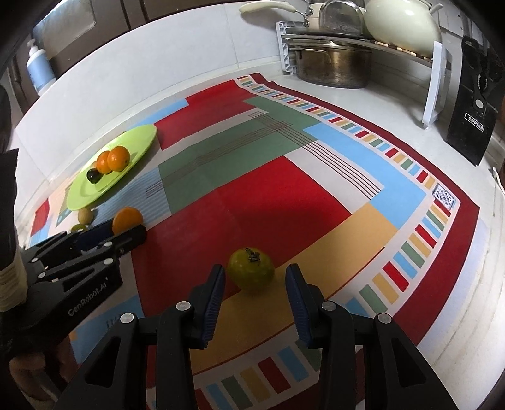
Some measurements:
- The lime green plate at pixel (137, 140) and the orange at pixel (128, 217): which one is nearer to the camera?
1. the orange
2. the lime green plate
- 1
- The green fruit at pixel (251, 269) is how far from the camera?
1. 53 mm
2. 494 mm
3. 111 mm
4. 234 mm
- 3
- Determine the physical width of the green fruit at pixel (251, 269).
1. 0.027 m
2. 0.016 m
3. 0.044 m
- 1
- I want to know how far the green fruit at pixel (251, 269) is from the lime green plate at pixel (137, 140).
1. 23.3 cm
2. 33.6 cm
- 2
